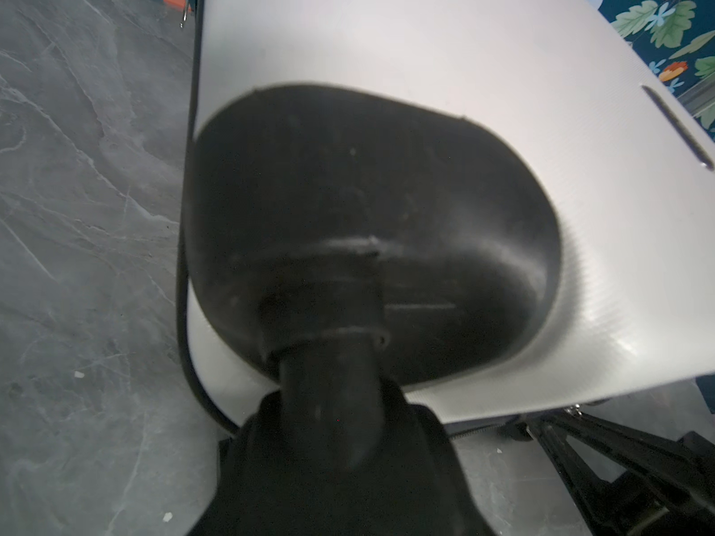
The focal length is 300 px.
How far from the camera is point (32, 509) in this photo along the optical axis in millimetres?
161

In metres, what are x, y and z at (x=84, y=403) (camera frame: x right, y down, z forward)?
(-0.177, 0.082, 0.187)

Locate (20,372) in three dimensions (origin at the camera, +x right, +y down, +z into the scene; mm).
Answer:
(-213, 62, 180)

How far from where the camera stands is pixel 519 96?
0.09 m

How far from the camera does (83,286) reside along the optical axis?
210mm

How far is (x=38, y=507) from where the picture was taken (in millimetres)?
162

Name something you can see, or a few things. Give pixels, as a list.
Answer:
- black wheel housing [351, 209]

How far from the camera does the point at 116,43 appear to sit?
302 mm

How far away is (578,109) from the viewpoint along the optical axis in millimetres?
98

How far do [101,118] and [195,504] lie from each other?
1.015ft

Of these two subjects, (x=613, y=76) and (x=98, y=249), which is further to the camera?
(x=98, y=249)

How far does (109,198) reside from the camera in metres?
0.24

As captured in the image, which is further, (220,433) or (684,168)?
(220,433)

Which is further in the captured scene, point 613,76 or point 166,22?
point 166,22

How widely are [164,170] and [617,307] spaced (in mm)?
322

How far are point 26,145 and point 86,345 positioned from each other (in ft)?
0.54

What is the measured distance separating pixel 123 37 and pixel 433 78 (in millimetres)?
400

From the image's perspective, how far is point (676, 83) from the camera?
1.834ft
